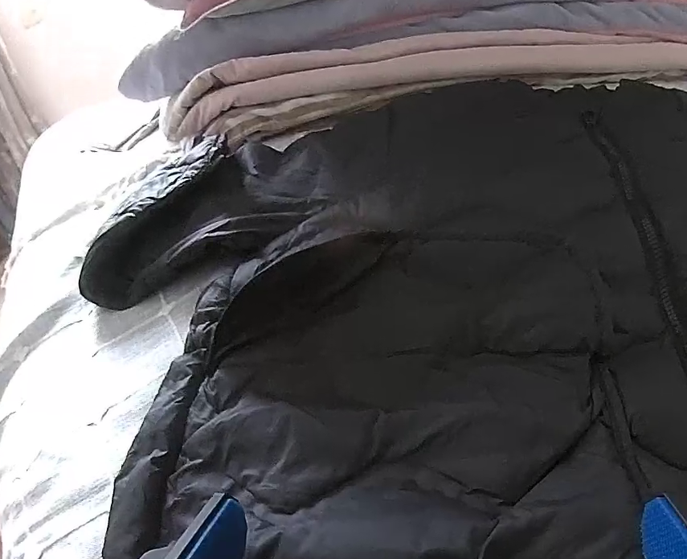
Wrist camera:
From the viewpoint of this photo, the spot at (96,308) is 40.9 centimetres away.
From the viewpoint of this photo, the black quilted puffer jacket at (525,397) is 20.2 centimetres away.
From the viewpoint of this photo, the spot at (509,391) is 20.6 centimetres away.
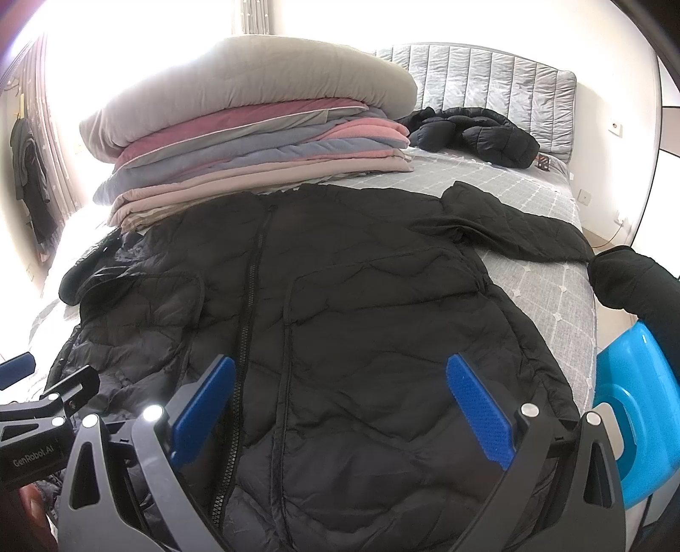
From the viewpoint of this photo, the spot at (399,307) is 25.2 centimetres away.
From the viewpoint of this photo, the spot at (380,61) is 52.3 centimetres away.
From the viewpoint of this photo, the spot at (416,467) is 12.1 centimetres away.
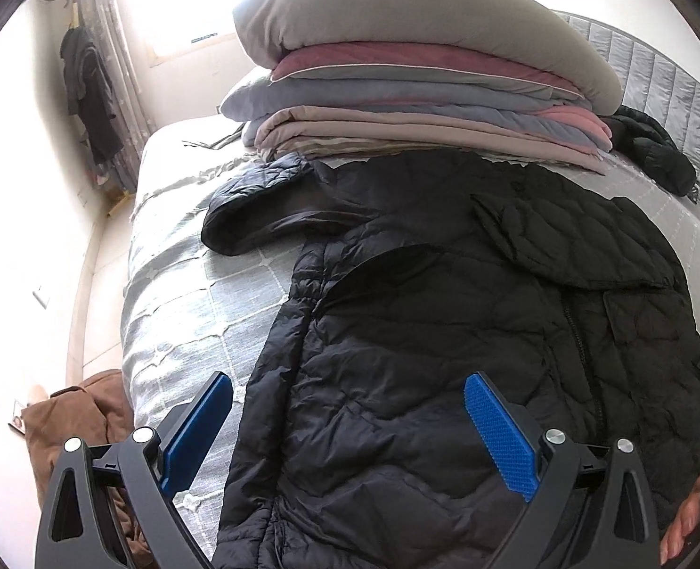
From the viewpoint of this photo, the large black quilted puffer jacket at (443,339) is 21.8 centimetres away.
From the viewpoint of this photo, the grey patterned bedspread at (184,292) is 29.5 centimetres away.
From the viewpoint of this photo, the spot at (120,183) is 143.4 centimetres away.
